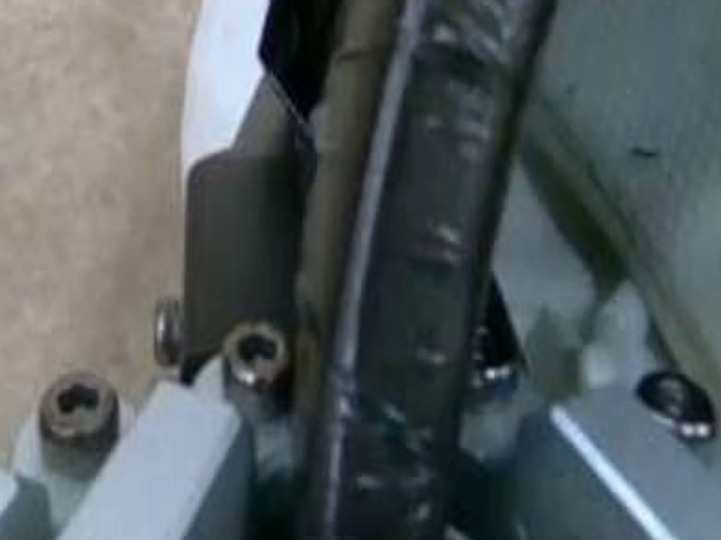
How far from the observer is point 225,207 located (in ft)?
0.401

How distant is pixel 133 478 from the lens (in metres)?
0.082

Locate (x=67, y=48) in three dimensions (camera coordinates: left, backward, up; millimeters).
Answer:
(132, -387, 74)

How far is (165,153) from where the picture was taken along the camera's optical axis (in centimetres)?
40.0

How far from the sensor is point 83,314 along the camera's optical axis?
0.376 m

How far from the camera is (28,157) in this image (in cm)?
37.4

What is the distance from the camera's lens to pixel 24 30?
0.380 m

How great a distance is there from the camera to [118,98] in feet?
1.295

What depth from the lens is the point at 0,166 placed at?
1.210 ft

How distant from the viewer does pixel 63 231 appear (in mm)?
377
